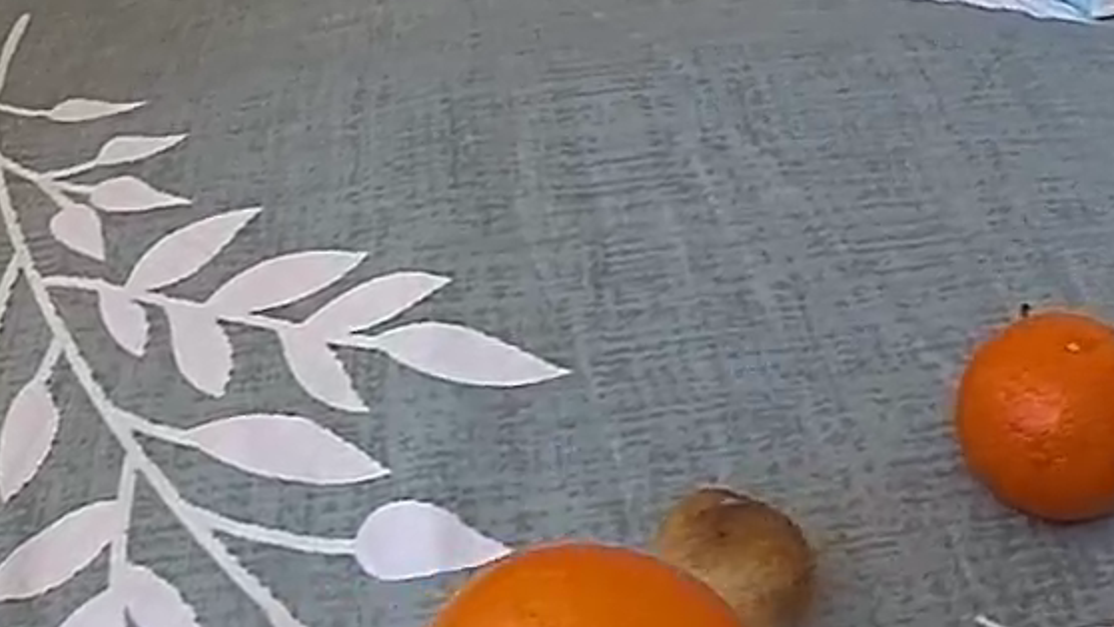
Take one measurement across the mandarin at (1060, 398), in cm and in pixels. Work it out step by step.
True size: about 4.0 cm
Edge pixels: (1060, 308), (1060, 524)
Size in pixels = 524 - 308 = 216 px
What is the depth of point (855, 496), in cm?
23.1
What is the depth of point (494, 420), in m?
0.248
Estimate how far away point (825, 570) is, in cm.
21.8
